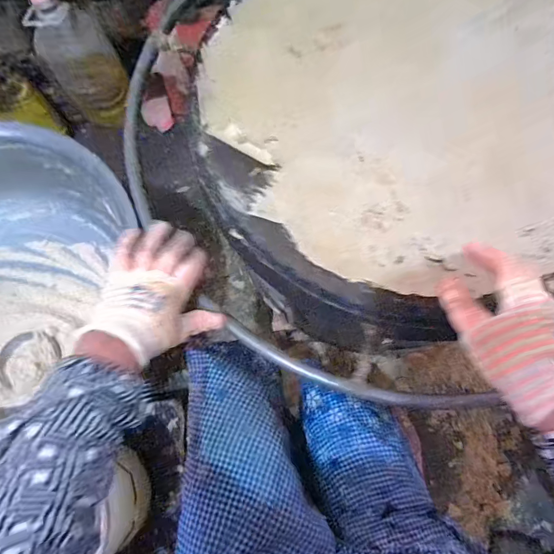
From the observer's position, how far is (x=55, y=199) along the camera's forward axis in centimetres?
83.3

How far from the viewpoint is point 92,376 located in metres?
0.322

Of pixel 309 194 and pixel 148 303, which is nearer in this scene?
pixel 148 303

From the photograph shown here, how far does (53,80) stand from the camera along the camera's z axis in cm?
114.0

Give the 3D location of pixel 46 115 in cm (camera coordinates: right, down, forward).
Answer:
(-63.2, -43.6, 117.1)

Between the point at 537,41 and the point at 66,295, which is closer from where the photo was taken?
the point at 537,41

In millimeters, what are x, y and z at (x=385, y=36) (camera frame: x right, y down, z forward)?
(171, -358, 590)

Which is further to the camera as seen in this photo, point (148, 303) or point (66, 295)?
point (66, 295)

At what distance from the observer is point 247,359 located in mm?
544

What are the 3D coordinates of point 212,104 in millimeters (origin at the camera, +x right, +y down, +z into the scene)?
(-80, -221, 527)

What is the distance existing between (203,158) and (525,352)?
1.424ft

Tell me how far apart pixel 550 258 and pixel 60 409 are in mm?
538

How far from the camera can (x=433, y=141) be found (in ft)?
1.629

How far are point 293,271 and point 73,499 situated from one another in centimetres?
29.9

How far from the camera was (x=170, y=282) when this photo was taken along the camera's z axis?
42.8cm

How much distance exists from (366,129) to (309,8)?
0.693ft

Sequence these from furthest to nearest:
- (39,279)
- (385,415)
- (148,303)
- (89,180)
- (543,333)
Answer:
(39,279)
(89,180)
(385,415)
(148,303)
(543,333)

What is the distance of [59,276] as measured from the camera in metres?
0.808

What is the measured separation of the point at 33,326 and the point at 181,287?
0.470 metres

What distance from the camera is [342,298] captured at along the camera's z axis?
0.434 meters

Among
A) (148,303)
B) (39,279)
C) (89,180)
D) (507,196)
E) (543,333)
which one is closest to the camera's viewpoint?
(543,333)

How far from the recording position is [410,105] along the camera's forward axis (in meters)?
0.531

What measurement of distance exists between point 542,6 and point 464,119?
26.5 centimetres
